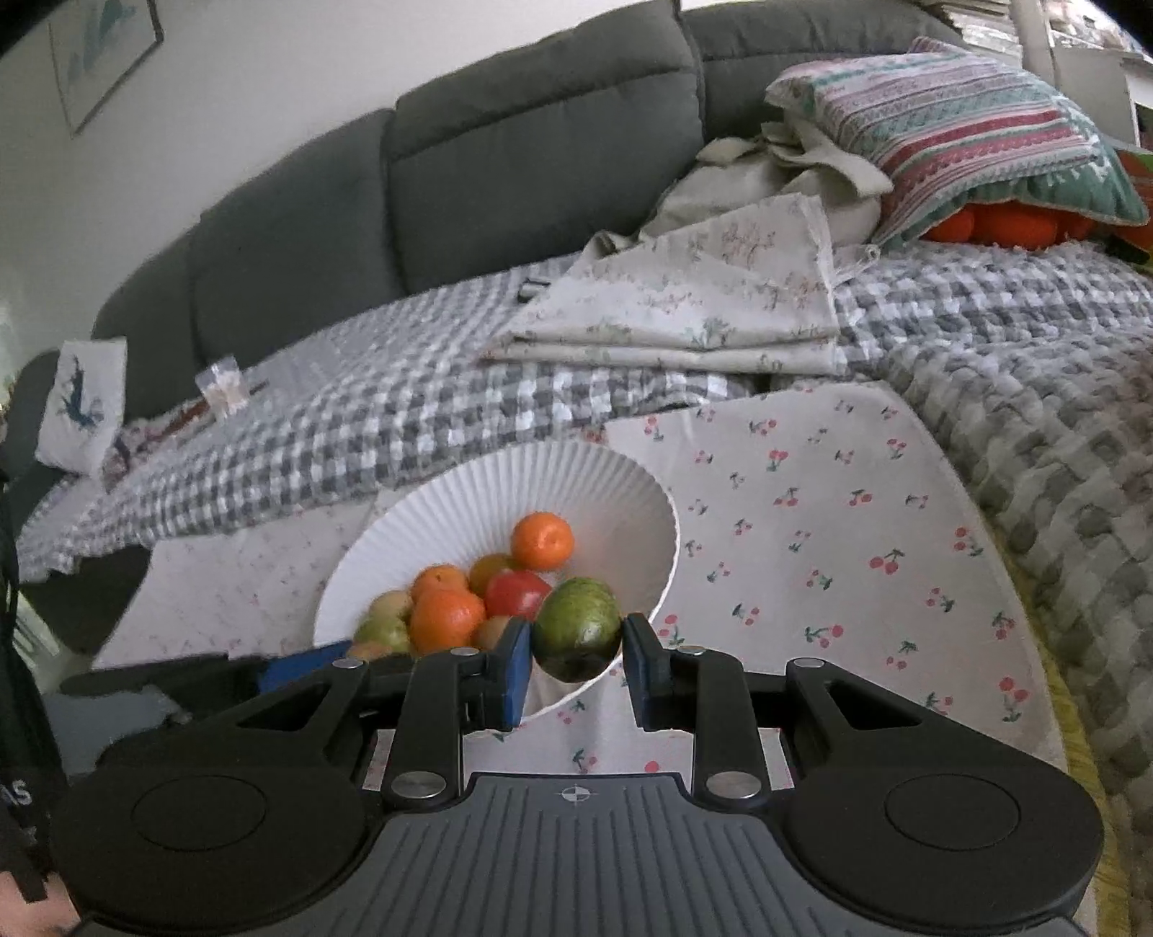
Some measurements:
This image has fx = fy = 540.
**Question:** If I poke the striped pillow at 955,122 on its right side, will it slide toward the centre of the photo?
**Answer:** yes

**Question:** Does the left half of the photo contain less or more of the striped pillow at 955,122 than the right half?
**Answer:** less

